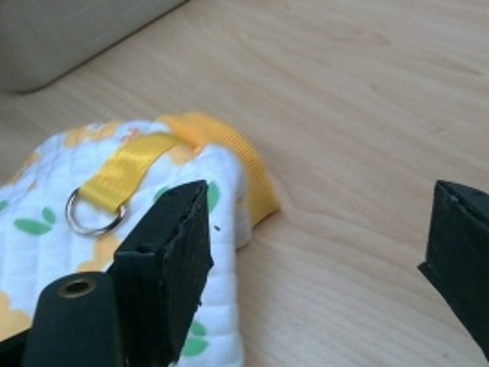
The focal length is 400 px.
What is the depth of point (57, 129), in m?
0.28
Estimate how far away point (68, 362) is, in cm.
5.2
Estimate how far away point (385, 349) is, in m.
0.17
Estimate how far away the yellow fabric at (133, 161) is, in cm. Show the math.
Real size ≈ 4.3 cm
Endpoints: (94, 204), (162, 132)
Apparent size = sqrt((162 - 94)^2 + (204 - 132)^2) = 99 px
Distance = focal length * real size / apparent size = 400 * 4.3 / 99 = 17.4 cm
